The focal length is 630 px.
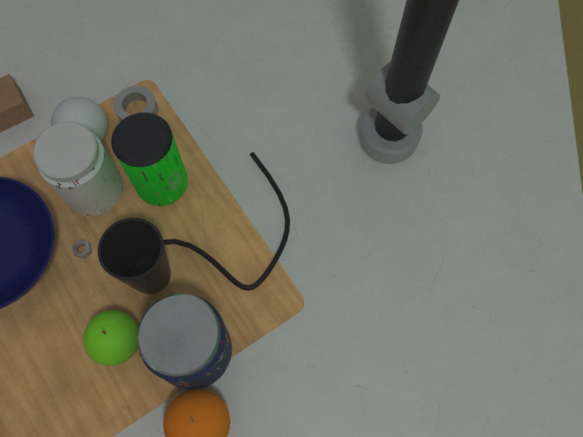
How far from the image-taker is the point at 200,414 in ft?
2.081

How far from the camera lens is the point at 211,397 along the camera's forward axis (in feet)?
2.141

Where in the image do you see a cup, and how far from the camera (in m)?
(135, 255), 0.732 m

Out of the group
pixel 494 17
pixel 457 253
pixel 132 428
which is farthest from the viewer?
pixel 494 17

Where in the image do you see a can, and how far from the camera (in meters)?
[150,158], 0.667 meters

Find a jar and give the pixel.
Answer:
(184,341)

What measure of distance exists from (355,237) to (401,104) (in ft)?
0.564

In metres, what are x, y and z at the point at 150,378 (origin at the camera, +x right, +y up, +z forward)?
(-0.159, -0.180, 0.707)

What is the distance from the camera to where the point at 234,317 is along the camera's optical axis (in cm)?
73.1

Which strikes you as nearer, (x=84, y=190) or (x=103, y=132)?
(x=84, y=190)

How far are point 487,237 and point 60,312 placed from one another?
517 mm

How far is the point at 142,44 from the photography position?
0.861 m

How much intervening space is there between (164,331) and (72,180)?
0.199 metres

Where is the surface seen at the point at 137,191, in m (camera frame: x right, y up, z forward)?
(-0.184, 0.033, 0.751)

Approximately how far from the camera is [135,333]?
2.245 ft

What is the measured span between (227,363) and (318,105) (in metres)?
0.355

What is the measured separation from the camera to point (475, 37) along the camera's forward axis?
87.0 cm

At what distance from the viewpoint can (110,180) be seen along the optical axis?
72.9 cm

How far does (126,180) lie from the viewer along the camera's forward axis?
31.10 inches

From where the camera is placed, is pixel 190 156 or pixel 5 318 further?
pixel 190 156
